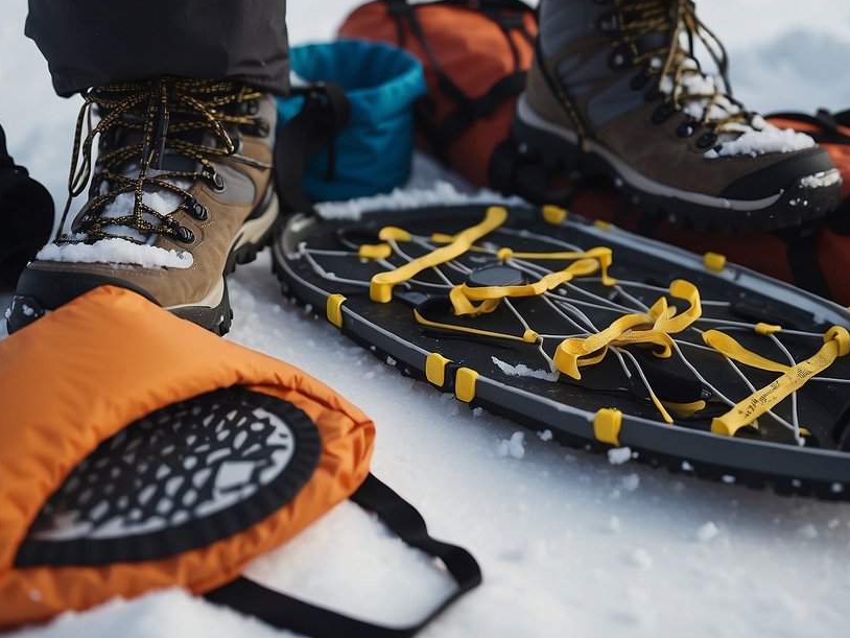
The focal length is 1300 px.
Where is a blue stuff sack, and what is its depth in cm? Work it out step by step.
Location: (368, 116)
Edges: (359, 196), (360, 41)
Size in pixels = √((360 − 359)² + (196 − 41)²) = 155 px
Real size ≈ 14.7 cm
Distance = focal length × real size ÷ size in pixels = 1300 × 14.7 ÷ 155 = 123.3 cm
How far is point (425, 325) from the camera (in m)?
0.947
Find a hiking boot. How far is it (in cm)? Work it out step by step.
Location: (662, 115)
Edges: (540, 34), (817, 216)
Size in pixels = √((817 − 540)² + (216 − 34)²) = 331 px
Real size ≈ 28.3 cm
Distance = focal length × real size ÷ size in pixels = 1300 × 28.3 ÷ 331 = 111.1 cm
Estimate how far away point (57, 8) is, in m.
0.947
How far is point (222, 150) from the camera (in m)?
1.013
